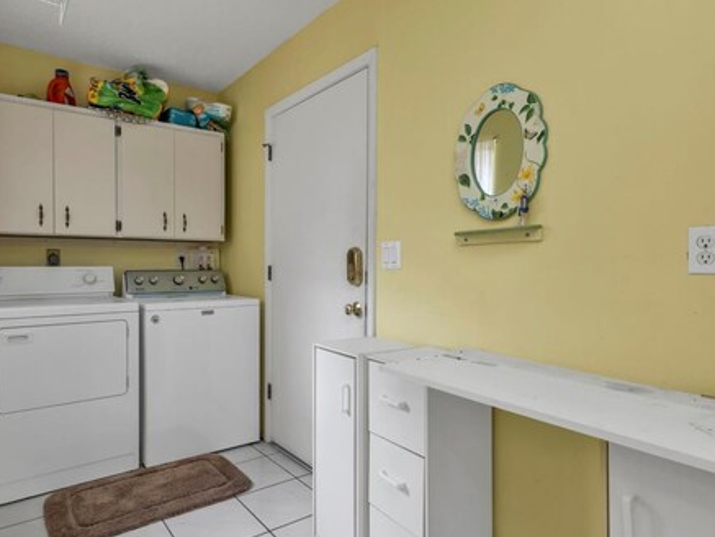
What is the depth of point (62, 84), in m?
2.928
